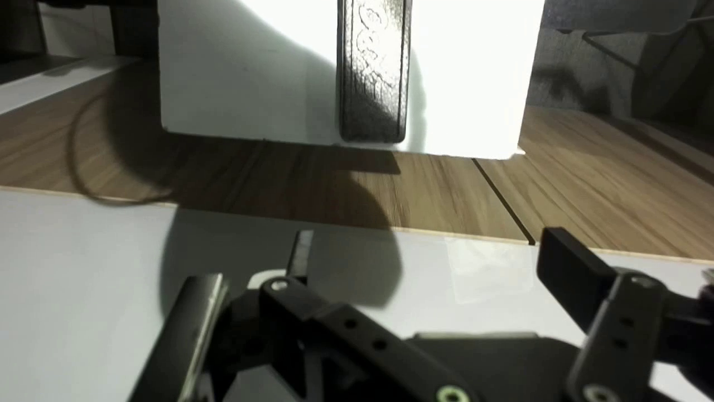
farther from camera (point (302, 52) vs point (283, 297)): Point (302, 52)
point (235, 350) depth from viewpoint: 11.3 cm
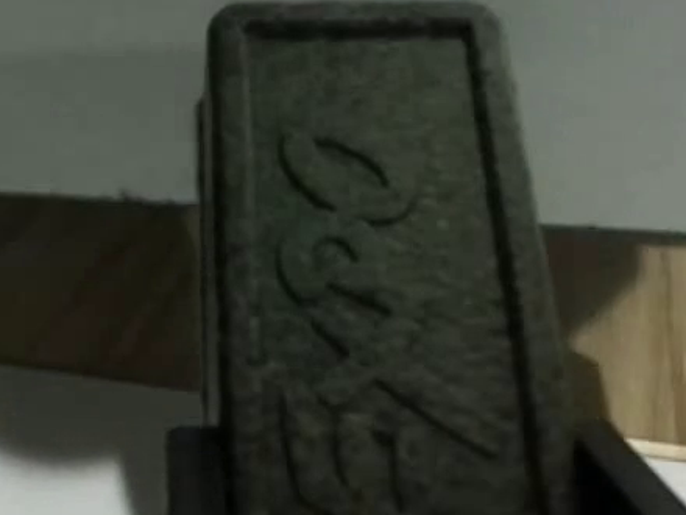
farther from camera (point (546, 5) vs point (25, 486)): Point (25, 486)
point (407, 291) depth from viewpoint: 16.3 cm
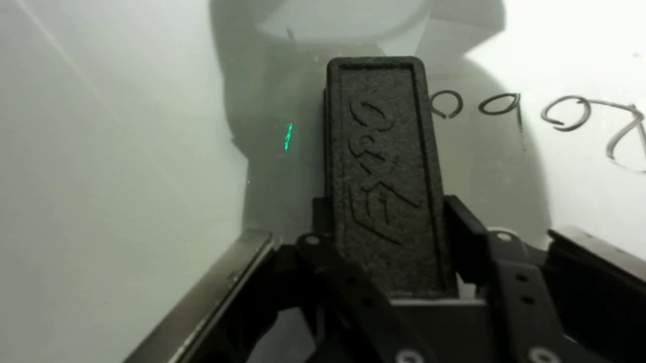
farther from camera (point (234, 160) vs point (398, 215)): Point (234, 160)
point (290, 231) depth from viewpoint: 18.0 cm
